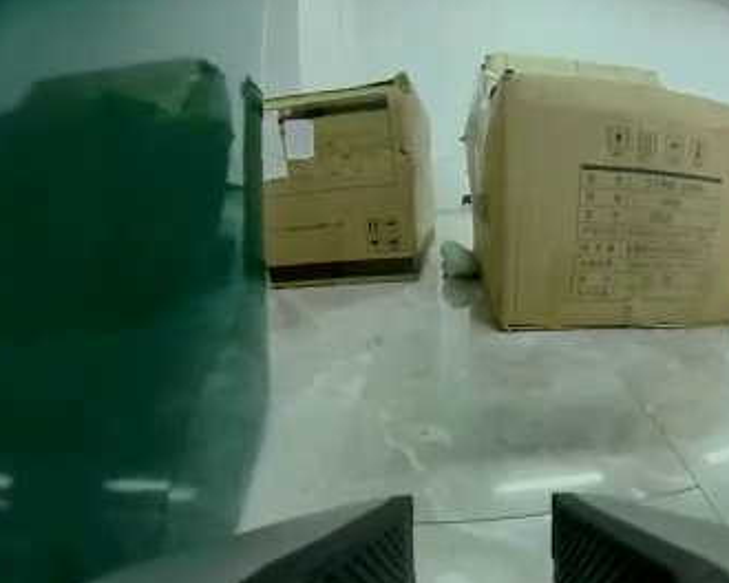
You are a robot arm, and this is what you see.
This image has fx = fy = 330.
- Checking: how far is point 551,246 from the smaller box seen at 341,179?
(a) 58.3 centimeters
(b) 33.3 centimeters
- (a)
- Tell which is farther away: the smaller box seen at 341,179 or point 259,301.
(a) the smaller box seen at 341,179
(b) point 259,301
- (a)
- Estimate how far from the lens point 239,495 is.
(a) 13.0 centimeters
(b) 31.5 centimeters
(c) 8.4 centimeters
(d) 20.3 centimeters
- (b)
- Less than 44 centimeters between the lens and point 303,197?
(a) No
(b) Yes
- (a)
